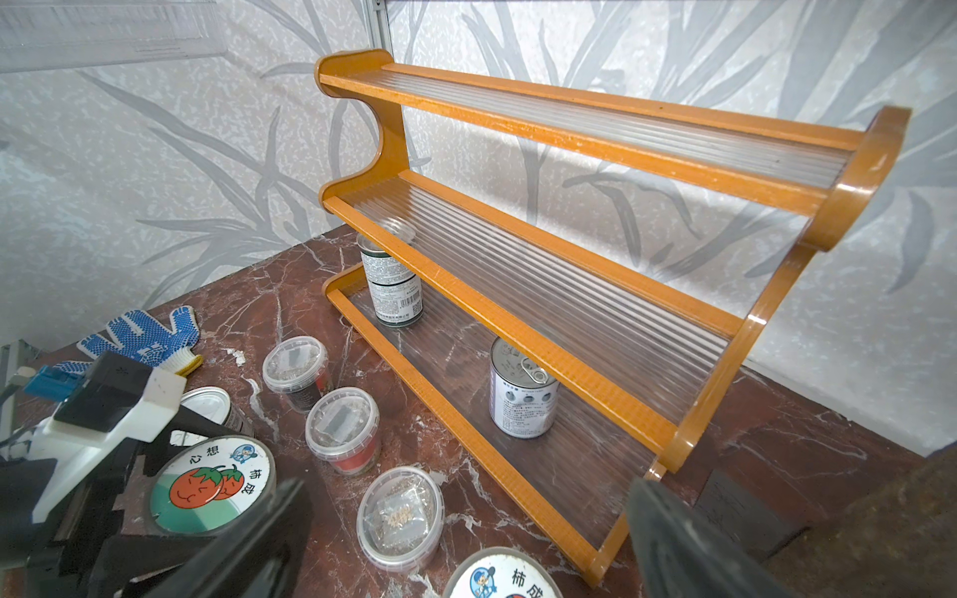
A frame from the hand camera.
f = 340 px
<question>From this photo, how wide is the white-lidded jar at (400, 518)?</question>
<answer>7.0 cm</answer>
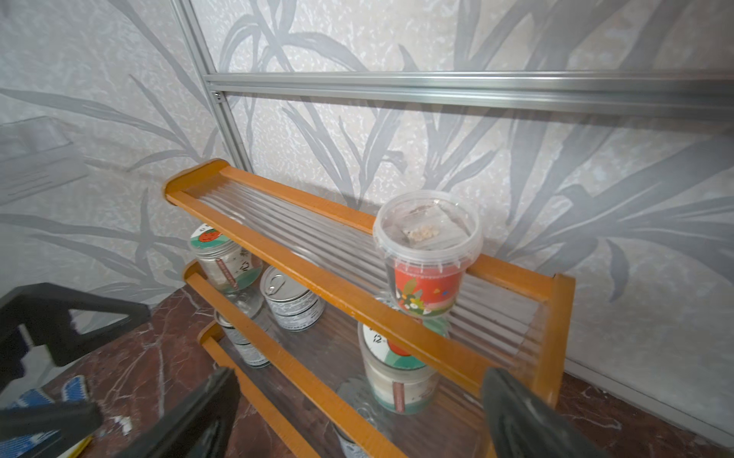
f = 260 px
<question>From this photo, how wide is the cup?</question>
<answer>6.1 cm</answer>
